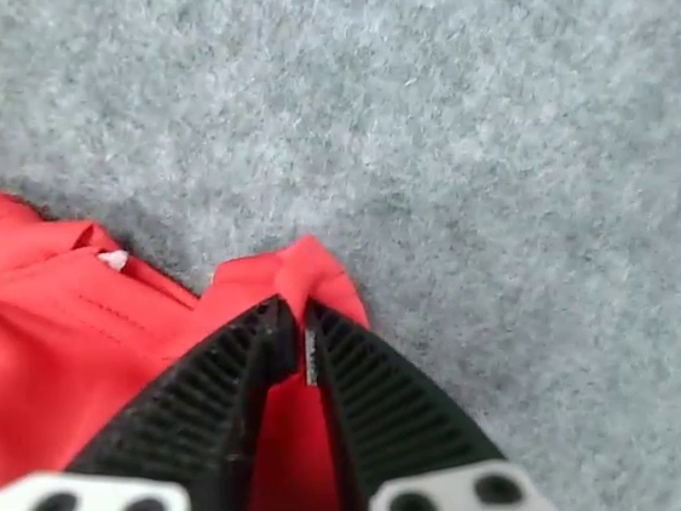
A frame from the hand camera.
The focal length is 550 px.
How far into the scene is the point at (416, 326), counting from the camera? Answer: 15.9 centimeters
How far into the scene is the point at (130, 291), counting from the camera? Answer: 13.6 centimeters
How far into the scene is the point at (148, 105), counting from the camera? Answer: 13.5 centimeters
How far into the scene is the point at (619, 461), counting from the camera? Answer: 17.9 centimeters
